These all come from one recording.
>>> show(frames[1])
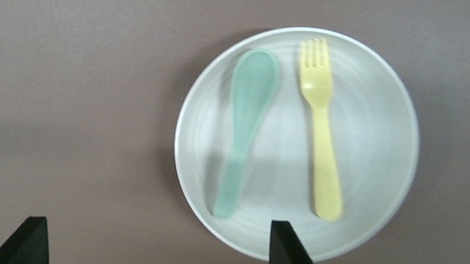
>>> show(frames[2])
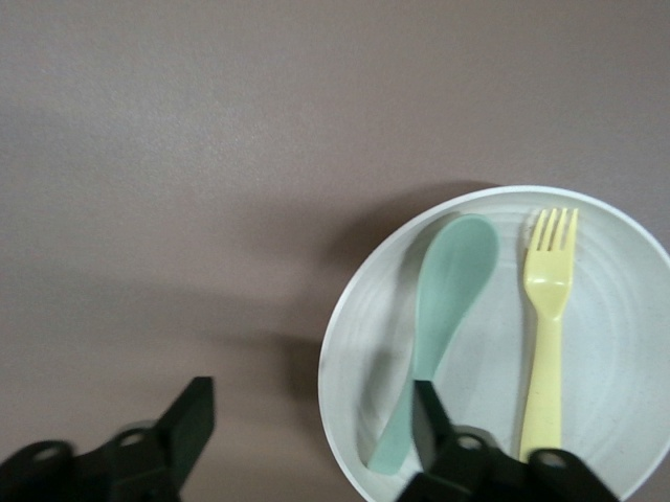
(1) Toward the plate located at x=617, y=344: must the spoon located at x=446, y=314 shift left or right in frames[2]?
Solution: right
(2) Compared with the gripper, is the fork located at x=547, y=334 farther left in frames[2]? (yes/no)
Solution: no
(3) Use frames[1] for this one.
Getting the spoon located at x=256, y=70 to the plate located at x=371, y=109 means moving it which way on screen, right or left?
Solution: right
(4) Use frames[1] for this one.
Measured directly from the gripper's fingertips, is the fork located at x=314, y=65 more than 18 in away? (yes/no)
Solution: no
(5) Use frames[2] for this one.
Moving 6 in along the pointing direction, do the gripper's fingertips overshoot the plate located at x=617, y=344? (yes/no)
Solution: yes
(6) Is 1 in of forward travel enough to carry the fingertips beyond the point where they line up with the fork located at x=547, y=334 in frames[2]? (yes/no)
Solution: no
